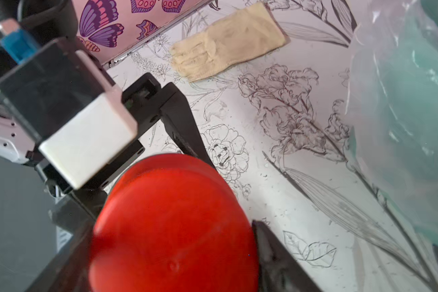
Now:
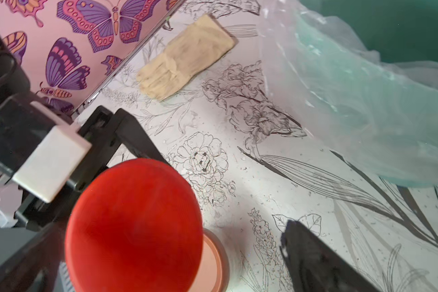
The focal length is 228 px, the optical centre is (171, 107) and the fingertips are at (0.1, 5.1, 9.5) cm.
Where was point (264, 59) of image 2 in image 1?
[354, 71]
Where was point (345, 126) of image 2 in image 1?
[430, 174]
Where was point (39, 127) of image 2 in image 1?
[83, 90]
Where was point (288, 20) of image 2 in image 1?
[405, 33]
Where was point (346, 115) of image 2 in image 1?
out of view
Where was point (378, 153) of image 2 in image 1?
out of view
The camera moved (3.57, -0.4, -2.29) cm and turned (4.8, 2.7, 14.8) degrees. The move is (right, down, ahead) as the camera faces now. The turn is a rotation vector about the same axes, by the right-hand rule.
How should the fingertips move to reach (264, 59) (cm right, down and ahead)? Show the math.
Same point in image 1: (354, 71)
Lens distortion: small
With the camera's turn undone = (354, 71) rotated by (-4.8, -2.7, -14.8) degrees = (322, 49)
Disparity in x = 322 - 264 = 58 px
Pixels from centre = 322 - 171 = 151 px
Depth = (focal length · move right - pixels from centre · move ahead) / disparity = (228 · 3.57 - 151 · (-2.29)) / 58 = (813.96 - (-345.79)) / 58 = 1159.75 / 58 = 20.0 cm
Right of the camera ≈ 8.2 cm
Down from the camera ≈ -3.9 cm
Offset = (right, down, depth) - fingertips = (8.2, -3.9, 20.0) - (0.1, 5.1, 9.5) = (8.1, -9.0, 10.5) cm
Between the fingers? no
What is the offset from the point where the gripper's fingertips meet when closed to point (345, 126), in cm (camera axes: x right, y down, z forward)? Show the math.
Same point in image 1: (430, 174)
Lens distortion: small
With the camera's turn undone = (430, 174) rotated by (-4.8, -2.7, -14.8) degrees = (421, 126)
Disparity in x = 421 - 345 = 76 px
Pixels from centre = 421 - 171 = 250 px
Depth = (focal length · move right - pixels from centre · move ahead) / disparity = (228 · 3.57 - 250 · (-2.29)) / 76 = (813.96 - (-572.5)) / 76 = 1386.46 / 76 = 18.2 cm
Right of the camera = (x - centre x) · depth / focal length = (345 - 171) · 18.2 / 228 = 13.9 cm
Down from the camera = (y - centre y) · depth / focal length = (126 - 107) · 18.2 / 228 = 1.5 cm
Offset = (right, down, depth) - fingertips = (13.9, 1.5, 18.2) - (0.1, 5.1, 9.5) = (13.8, -3.6, 8.7) cm
Between the fingers? no
